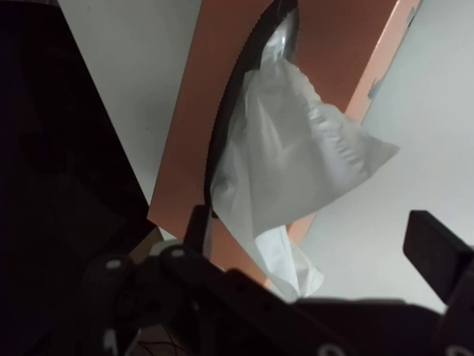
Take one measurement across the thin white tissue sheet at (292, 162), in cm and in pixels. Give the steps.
Real span ≈ 9.3 cm
Edges: (244, 248), (326, 104)
Span in the image = √((326 − 244)² + (248 − 104)²) = 166 px
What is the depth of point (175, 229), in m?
0.296
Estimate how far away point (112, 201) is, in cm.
57.6
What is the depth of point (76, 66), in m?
0.612
